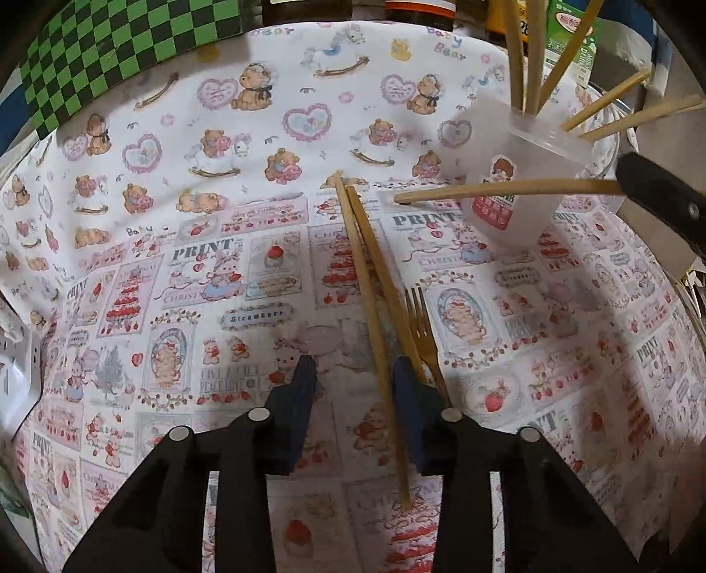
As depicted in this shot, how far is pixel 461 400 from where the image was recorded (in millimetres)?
119

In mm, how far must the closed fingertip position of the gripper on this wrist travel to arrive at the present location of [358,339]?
15

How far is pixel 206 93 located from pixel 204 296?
141mm

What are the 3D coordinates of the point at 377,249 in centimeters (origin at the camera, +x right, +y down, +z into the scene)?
(1.7, -2.9, 17.5)

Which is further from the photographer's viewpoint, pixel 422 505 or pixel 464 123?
pixel 464 123

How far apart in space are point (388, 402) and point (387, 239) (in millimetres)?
111

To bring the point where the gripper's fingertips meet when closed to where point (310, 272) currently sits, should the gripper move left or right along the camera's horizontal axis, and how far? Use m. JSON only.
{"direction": "left", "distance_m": 0.025}

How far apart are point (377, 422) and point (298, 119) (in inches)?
7.94

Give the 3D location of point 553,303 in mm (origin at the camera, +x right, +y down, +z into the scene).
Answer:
(141, 7, 151)

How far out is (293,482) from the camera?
0.096 meters

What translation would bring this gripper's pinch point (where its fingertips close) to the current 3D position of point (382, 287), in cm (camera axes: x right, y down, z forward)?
(1.8, -3.9, 2.8)

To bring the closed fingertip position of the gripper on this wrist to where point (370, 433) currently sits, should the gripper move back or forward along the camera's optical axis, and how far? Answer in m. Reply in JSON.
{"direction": "back", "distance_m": 0.019}

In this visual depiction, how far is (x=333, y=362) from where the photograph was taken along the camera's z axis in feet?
0.432

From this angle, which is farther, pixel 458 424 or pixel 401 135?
pixel 401 135

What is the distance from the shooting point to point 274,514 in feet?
0.283

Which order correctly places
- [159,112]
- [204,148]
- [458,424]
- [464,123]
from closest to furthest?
[458,424]
[159,112]
[204,148]
[464,123]

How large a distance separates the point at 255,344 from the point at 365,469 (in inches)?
3.32

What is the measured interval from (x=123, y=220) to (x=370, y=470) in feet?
0.886

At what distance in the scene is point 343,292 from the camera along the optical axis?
15.8cm

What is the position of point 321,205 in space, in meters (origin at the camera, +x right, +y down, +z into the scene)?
(-0.024, -0.071, 0.208)

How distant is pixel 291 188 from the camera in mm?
216

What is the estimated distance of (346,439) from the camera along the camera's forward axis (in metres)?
0.110

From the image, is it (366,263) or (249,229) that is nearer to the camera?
(366,263)

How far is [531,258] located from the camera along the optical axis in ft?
0.578

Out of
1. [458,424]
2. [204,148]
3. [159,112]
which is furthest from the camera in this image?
[204,148]

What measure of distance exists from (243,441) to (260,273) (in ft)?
0.391

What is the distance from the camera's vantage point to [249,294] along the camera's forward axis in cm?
15.7
